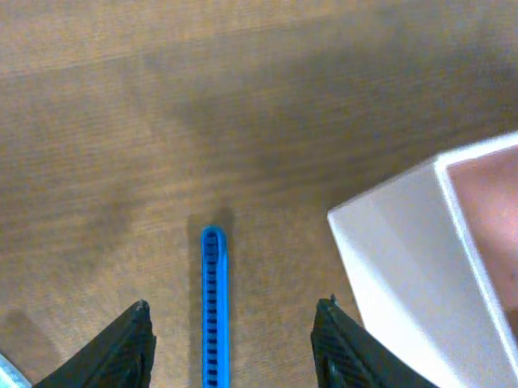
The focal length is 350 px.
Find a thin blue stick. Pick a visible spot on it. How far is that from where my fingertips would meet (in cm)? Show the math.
Where the fingertips would meet: at (232, 318), depth ~ 9.5 cm
Thin blue stick: at (213, 274), depth ~ 17.3 cm
Forward = object depth - fingertip depth = 17.3 - 9.5 = 7.8 cm
Right of the fingertips ~ -1.0 cm
Down from the fingertips ~ 0.6 cm
Distance = sqrt(forward**2 + right**2 + down**2) = sqrt(7.8**2 + (-1.0)**2 + 0.6**2) = 7.9 cm
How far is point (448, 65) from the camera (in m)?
0.211
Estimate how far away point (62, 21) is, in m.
0.206
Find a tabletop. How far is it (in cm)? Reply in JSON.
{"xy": [52, 128], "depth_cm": 19.1}
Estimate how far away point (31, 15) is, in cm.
20.6
